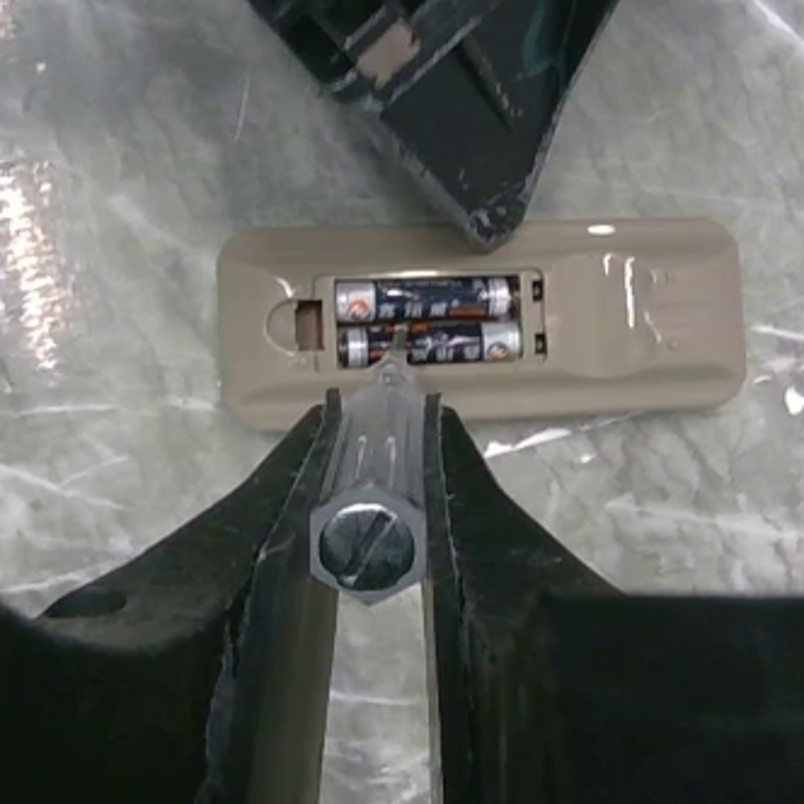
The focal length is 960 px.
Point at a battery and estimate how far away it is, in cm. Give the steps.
Position in the image: (378, 301)
Endpoints: (335, 302), (514, 296)
Span in pixels = sqrt((514 - 335)^2 + (302 - 296)^2) = 179 px
Actual span: about 4.3 cm
Depth = focal length * actual span / span in pixels = 960 * 4.3 / 179 = 23.1 cm
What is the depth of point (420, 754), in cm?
24.1
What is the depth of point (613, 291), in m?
0.242
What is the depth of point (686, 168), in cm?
26.2
